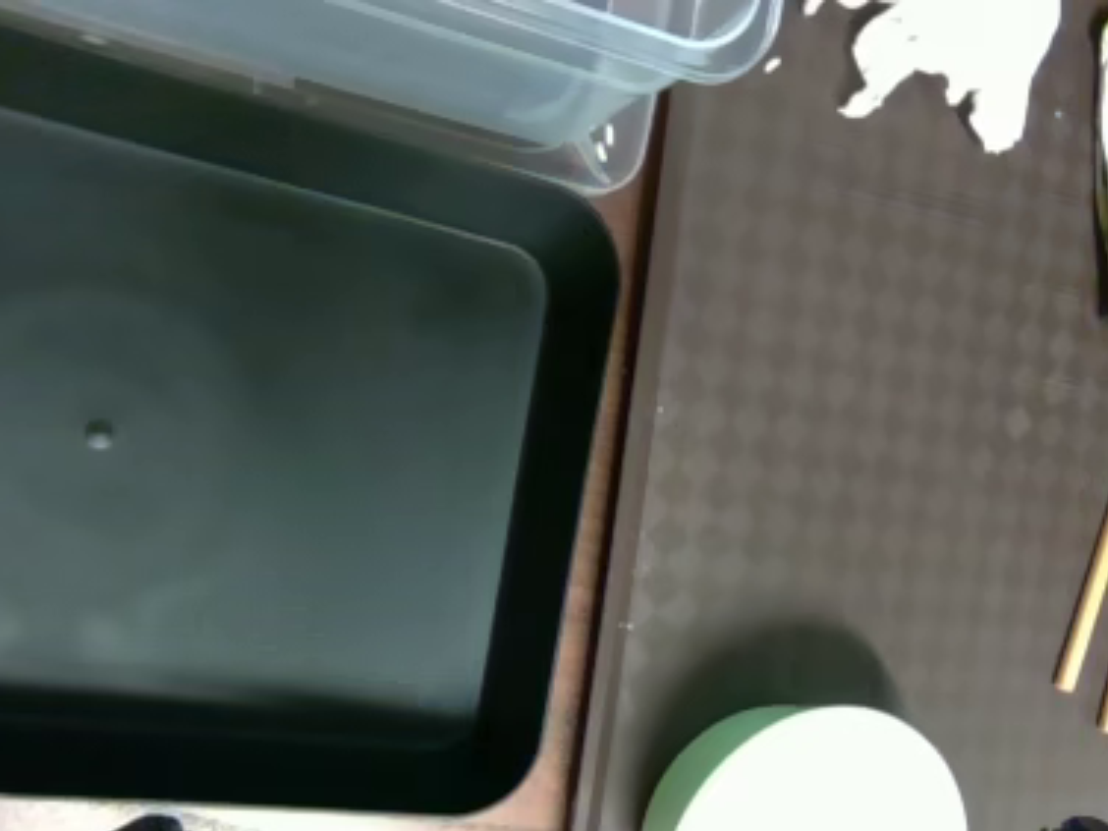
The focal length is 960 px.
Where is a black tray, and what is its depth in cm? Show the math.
Location: (139, 352)
Edges: (112, 795), (143, 70)
Span in the image = √((143 − 112)² + (795 − 70)²) = 726 px
Physical span ≈ 19.3 cm
Depth = focal length × physical span / span in the image = 960 × 19.3 / 726 = 25.5 cm
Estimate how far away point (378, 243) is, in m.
0.295
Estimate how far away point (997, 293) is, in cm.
38.2
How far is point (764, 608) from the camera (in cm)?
35.3
